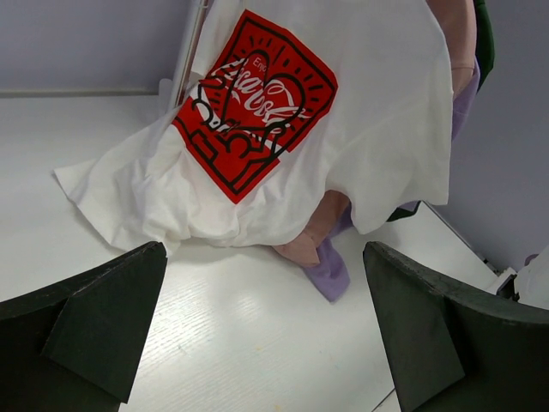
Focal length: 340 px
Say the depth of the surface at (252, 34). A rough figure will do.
Approximately 0.55 m.
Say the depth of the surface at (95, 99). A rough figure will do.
Approximately 0.62 m.
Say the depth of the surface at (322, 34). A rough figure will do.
Approximately 0.50 m.
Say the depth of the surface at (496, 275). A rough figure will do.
Approximately 0.74 m.
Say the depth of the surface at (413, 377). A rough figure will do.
Approximately 0.10 m.
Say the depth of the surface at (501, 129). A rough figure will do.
Approximately 0.72 m.
